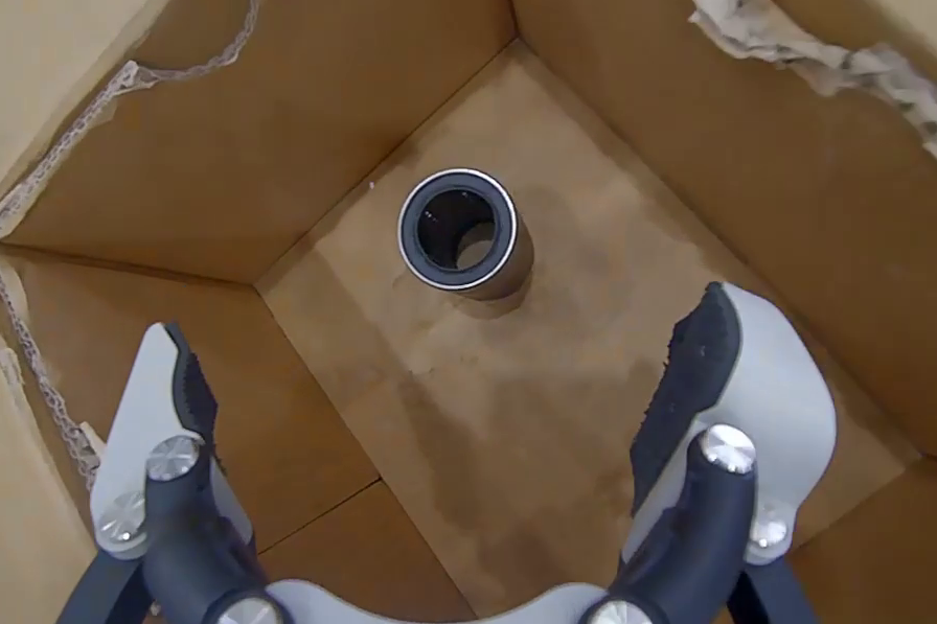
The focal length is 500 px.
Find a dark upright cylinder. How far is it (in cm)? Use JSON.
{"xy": [463, 240], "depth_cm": 25.3}
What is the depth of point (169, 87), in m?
0.171
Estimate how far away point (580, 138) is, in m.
0.264
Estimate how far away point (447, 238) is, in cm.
24.0
